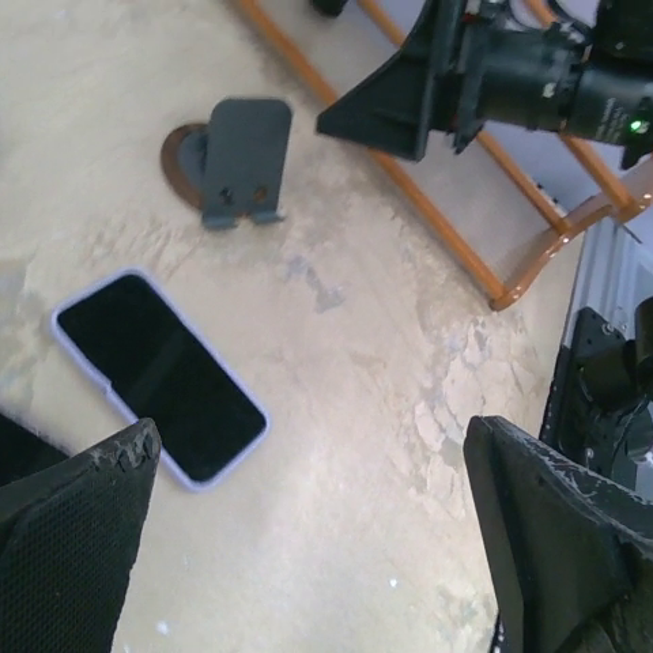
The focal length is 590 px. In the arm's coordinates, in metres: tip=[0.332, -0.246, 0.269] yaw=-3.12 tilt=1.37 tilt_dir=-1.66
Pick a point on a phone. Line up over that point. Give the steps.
Phone: pixel (143, 354)
Where the gripper would land: (133, 560)
Offset right in the picture ~ -0.019 m
Offset up in the picture ~ 0.125 m
Picture right, in the arm's axes = (cos(yaw), sin(yaw)) = (cos(-3.12), sin(-3.12)) = (-1.000, -0.022)
Picture up, in the arm's axes = (-sin(yaw), cos(yaw)) = (0.022, -1.000)
Move = offset right * picture right + offset up * picture up = -0.019 * (-1.000, -0.022) + 0.125 * (0.022, -1.000) = (0.022, -0.125) m
New position = tip + move = (0.332, -0.246) + (0.022, -0.125) = (0.354, -0.371) m
Length of the move = sqrt(0.022**2 + (-0.125)**2) = 0.127 m
Lined up to begin with (within 0.02 m)? 0.127 >= 0.02, so no
